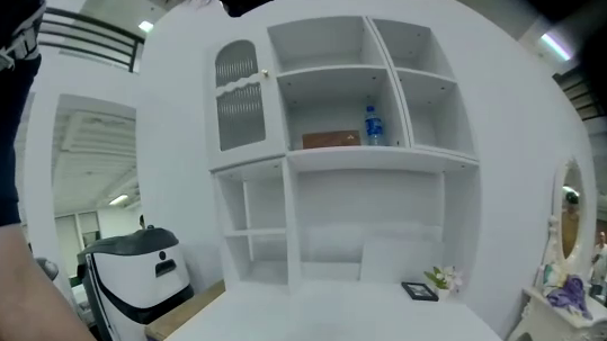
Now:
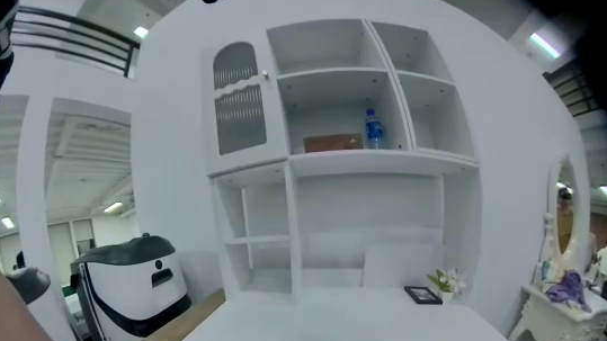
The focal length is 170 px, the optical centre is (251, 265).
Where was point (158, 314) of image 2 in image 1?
[161, 303]
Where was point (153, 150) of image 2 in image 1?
[158, 144]
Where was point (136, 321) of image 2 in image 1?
[140, 309]
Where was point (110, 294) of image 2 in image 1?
[116, 283]
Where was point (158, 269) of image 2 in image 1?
[161, 260]
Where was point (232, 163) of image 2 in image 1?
[233, 159]
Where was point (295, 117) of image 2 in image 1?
[296, 114]
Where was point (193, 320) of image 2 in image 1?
[193, 308]
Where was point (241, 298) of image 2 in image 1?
[240, 288]
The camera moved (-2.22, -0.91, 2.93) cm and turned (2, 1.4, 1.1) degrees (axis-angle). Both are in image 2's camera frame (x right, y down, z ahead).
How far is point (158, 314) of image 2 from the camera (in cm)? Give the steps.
Same point in image 1: (161, 303)
Lens distortion: too large to triangulate
Depth by eye ≈ 89.7 cm
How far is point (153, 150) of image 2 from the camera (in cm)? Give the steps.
Same point in image 1: (158, 144)
Lens distortion: too large to triangulate
Depth by eye ≈ 117.7 cm
